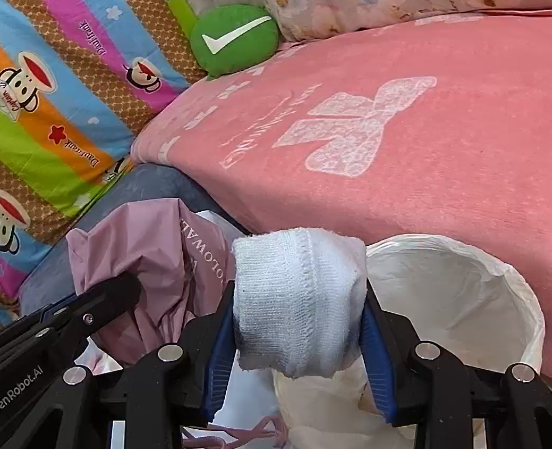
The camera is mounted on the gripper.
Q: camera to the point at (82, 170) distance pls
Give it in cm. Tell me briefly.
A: Maybe 99.6 centimeters.
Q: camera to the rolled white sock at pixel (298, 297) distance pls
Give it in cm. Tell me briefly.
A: Maybe 10.6 centimeters.
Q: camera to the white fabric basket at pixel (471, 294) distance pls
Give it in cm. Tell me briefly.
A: Maybe 30.5 centimeters.
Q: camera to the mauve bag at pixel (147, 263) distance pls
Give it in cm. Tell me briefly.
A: Maybe 16.0 centimeters.
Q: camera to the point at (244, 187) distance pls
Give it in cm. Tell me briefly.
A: Maybe 56.4 centimeters.
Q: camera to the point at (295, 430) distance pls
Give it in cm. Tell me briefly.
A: Maybe 23.9 centimeters.
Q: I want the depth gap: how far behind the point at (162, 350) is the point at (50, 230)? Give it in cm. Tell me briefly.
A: Close to 88.1 centimeters.
